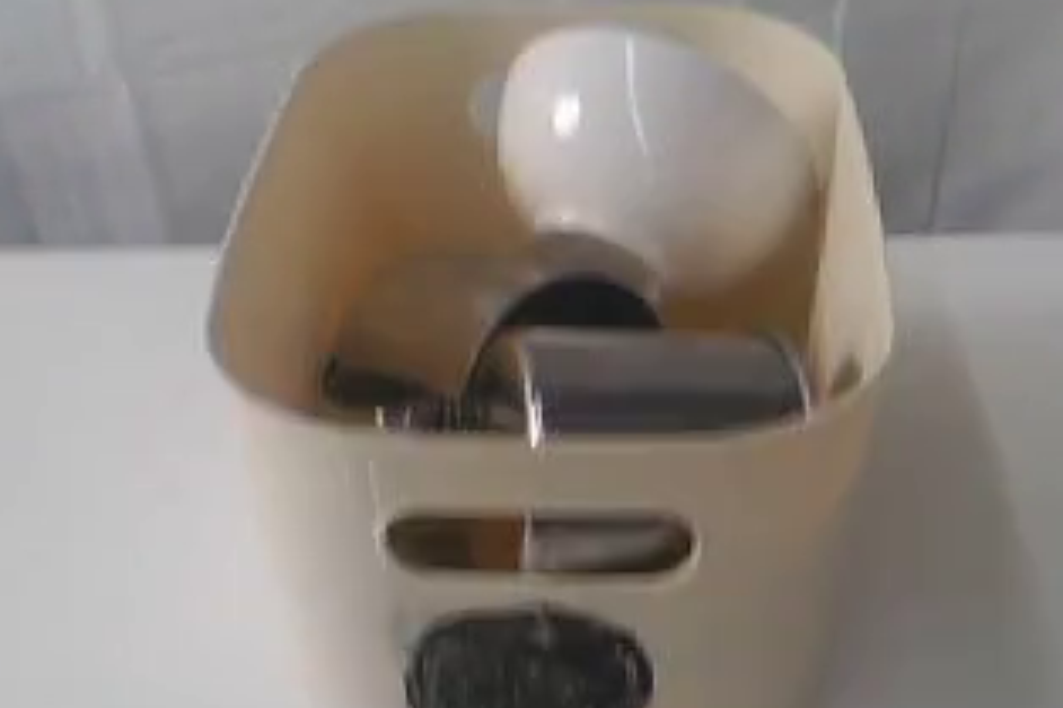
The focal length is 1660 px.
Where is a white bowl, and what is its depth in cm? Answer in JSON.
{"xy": [644, 143], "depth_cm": 51.0}
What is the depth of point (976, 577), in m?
0.554
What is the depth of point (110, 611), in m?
0.552
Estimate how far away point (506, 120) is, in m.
0.550
